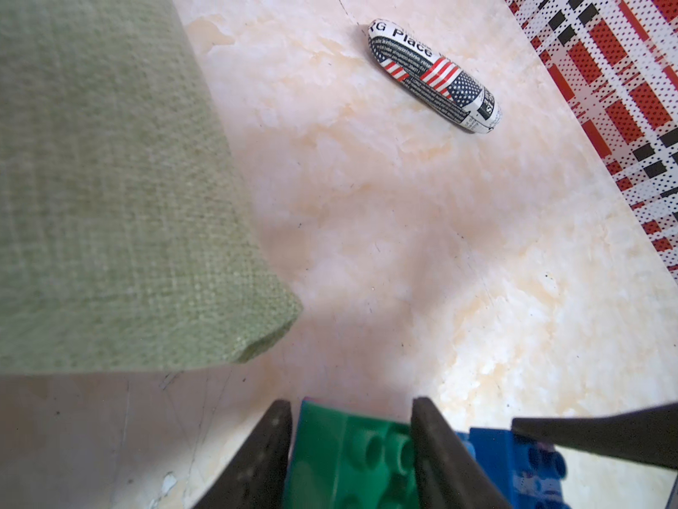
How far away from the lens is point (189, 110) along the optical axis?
8.2 cm

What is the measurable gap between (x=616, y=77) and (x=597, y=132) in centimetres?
7.5

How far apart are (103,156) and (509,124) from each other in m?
0.412

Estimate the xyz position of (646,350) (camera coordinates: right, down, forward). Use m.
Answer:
(0.351, 0.103, 0.313)

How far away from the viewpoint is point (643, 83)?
1.328 ft

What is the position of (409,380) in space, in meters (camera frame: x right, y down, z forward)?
(0.050, 0.082, 0.198)

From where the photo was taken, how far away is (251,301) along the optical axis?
82 mm

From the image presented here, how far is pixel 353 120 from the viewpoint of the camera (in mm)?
252

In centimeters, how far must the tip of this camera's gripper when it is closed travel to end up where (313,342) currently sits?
8.9

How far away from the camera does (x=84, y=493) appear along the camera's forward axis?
0.128 m

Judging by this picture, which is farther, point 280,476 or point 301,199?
point 301,199

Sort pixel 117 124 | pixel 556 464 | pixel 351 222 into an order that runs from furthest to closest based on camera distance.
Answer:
pixel 351 222 > pixel 556 464 > pixel 117 124

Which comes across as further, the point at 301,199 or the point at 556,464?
the point at 301,199

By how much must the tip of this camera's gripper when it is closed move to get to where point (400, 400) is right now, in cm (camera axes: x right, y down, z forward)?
(3.8, 4.2, 9.6)

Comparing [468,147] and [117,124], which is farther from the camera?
[468,147]

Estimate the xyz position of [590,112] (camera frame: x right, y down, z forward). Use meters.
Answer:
(0.425, -0.224, 0.464)

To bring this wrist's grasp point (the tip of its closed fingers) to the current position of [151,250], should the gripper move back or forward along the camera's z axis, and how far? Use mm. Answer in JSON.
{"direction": "back", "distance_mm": 31}

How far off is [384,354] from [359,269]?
0.192ft

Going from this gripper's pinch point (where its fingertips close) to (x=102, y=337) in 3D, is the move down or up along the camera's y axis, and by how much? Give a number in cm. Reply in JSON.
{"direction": "up", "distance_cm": 3.3}

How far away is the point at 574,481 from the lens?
222 mm

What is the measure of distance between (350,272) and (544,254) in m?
0.228

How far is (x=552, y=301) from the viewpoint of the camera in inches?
10.96

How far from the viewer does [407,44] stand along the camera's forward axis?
0.842ft

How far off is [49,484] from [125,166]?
0.473 ft

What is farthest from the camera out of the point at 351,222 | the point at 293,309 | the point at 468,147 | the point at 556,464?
the point at 468,147

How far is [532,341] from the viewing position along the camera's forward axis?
0.252m

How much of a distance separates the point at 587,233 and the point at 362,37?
0.341 metres
